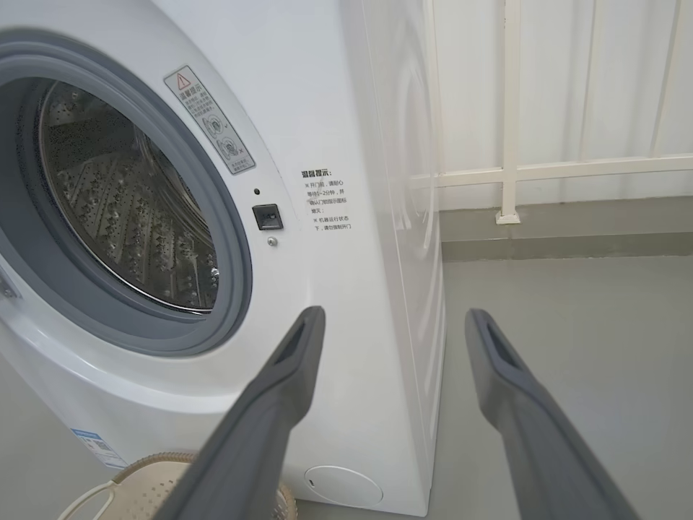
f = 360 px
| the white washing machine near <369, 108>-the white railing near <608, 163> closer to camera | the white washing machine |
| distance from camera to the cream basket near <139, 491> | 50.4 cm |
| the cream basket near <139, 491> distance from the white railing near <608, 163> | 121.2 cm |
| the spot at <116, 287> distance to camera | 49.6 cm |
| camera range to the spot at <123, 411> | 50.6 cm |
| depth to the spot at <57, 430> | 78.4 cm |
